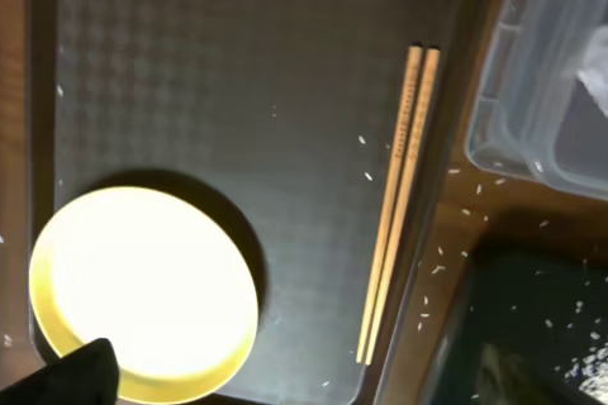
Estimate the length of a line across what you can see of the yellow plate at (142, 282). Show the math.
Real size ≈ 18.5 cm
Edges: (45, 226), (243, 360)
Apparent size = √((243 − 45)² + (360 − 226)²) = 239 px
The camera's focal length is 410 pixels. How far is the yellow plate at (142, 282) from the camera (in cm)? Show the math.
Distance from the camera = focal length × real size ÷ apparent size = 410 × 18.5 ÷ 239 = 31.7 cm
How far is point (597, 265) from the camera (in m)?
0.299
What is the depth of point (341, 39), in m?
0.276
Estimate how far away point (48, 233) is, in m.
0.312
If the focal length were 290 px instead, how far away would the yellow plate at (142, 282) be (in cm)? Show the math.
Distance from the camera = focal length × real size ÷ apparent size = 290 × 18.5 ÷ 239 = 22.4 cm
